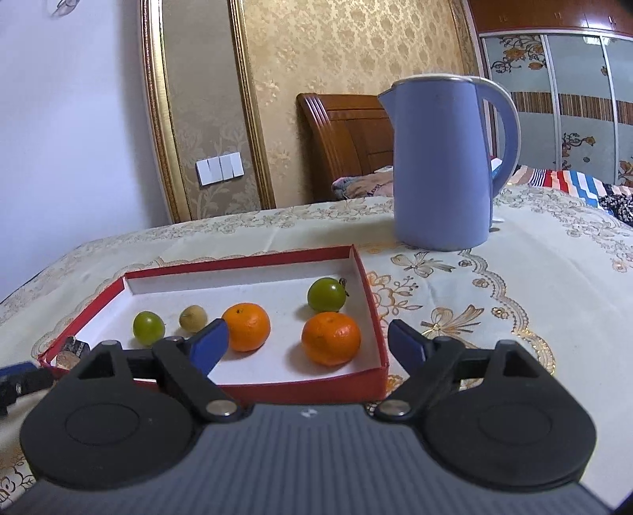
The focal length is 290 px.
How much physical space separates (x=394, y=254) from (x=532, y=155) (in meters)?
3.403

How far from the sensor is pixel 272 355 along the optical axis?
9.07 inches

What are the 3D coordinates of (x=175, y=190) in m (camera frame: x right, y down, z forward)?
(-0.451, -0.207, 0.923)

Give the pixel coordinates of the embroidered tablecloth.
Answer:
(514, 285)

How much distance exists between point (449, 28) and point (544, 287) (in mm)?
2797

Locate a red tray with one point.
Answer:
(368, 302)

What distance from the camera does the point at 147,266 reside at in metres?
0.460

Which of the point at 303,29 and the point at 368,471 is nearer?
the point at 368,471

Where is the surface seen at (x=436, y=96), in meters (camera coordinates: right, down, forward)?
(0.158, -0.190, 0.304)

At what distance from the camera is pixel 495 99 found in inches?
12.14

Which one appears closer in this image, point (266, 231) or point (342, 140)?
point (266, 231)

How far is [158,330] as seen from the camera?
0.837 ft

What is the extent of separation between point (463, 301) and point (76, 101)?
1.197m

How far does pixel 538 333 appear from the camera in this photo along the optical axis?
7.34 inches

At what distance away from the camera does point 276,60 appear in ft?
3.563

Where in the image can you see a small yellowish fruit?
(193, 318)

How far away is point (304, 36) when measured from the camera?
1132 mm

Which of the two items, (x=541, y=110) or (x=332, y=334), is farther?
(x=541, y=110)

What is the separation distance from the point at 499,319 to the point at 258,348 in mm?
213

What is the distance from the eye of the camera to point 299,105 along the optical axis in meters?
1.206

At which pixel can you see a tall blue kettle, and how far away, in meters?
[442,166], 0.333 meters
